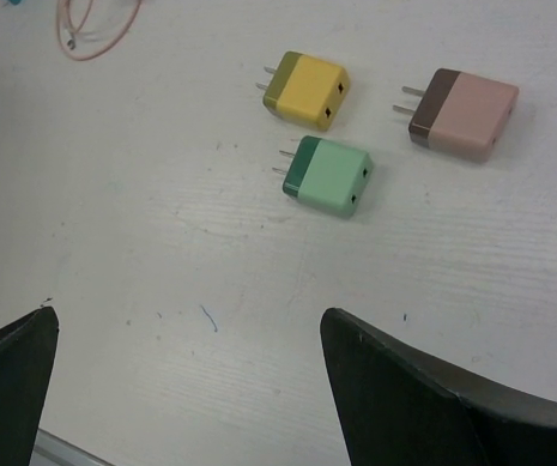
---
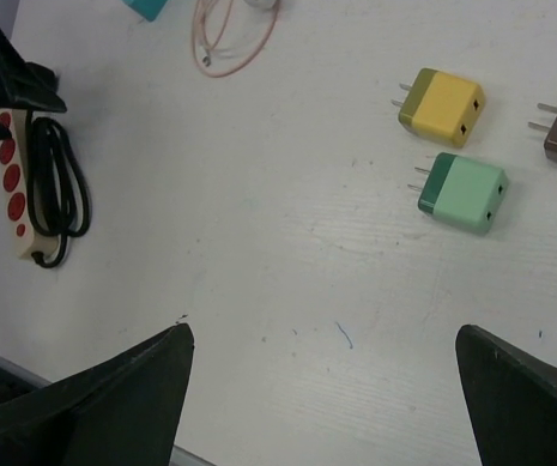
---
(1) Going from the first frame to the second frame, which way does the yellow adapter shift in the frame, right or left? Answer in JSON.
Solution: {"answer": "right"}
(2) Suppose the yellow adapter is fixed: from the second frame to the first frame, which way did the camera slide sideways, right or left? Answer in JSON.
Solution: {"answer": "right"}
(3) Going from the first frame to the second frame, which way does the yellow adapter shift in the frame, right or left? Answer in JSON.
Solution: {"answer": "right"}
